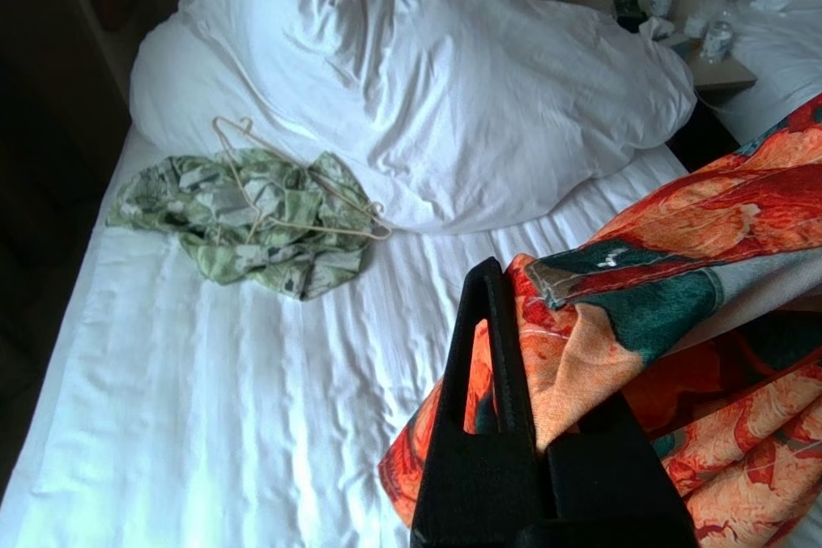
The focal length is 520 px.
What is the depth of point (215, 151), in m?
0.95
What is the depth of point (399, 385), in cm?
74.9
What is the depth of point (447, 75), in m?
0.84
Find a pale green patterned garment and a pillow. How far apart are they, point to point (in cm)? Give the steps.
Pale green patterned garment: at (182, 199), depth ≈ 90.9 cm
Pillow: at (481, 104), depth ≈ 85.3 cm
Offset across the image ≈ 54.1 cm
Depth offset = 90.9 − 85.3 = 5.6 cm
Total distance = √(offset across the image² + depth offset²) = √(54.1² + 5.6²) = 54.4 cm
